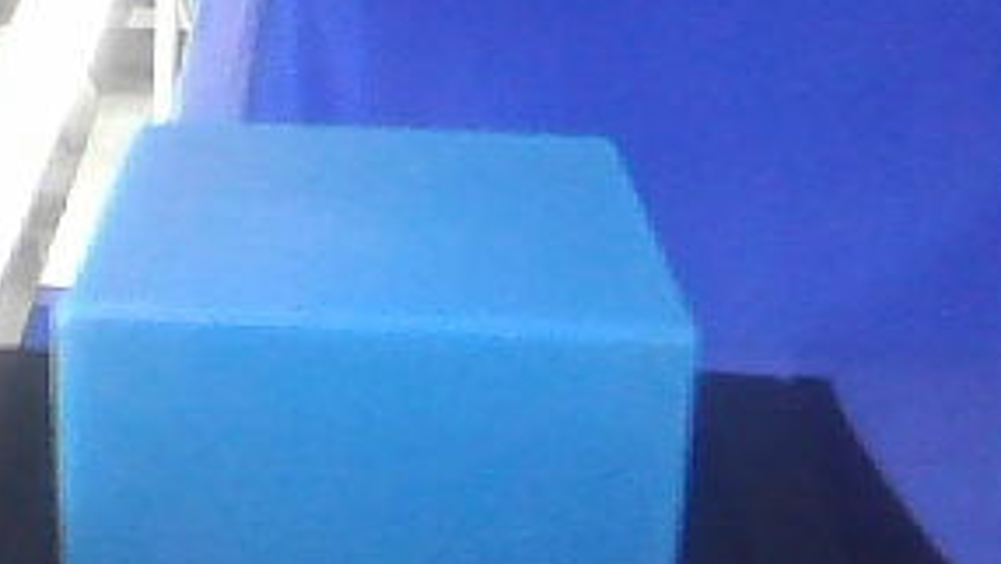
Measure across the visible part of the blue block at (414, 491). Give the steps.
Actual span ~ 3.5 cm
Endpoints: (66, 480), (681, 501)
Span in pixels = sqrt((681 - 66)**2 + (501 - 480)**2) = 615 px
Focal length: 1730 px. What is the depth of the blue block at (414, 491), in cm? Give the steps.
Depth = focal length * actual span / span in pixels = 1730 * 3.5 / 615 = 9.8 cm
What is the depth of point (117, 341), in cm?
9.4
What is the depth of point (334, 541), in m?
0.099
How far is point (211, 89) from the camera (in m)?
0.416
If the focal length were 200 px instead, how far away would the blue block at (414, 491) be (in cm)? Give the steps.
Depth = focal length * actual span / span in pixels = 200 * 3.5 / 615 = 1.1 cm
